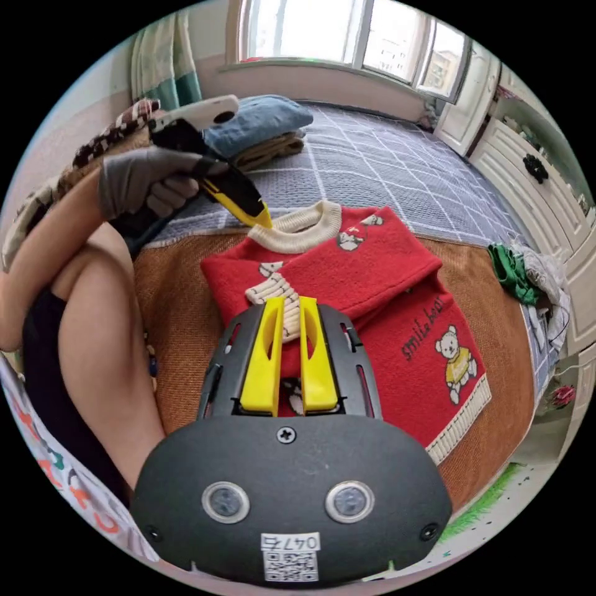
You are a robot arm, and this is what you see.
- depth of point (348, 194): 37.5 cm
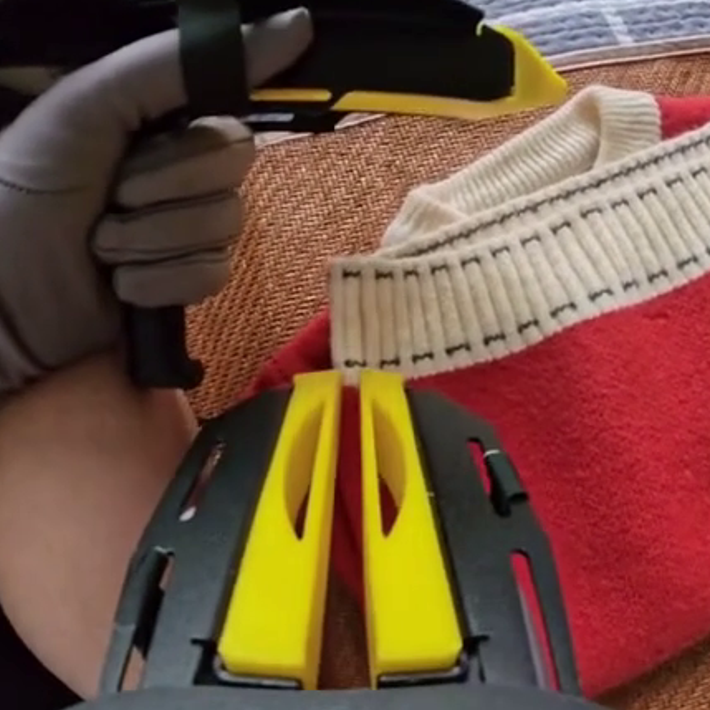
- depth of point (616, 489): 18.6 cm
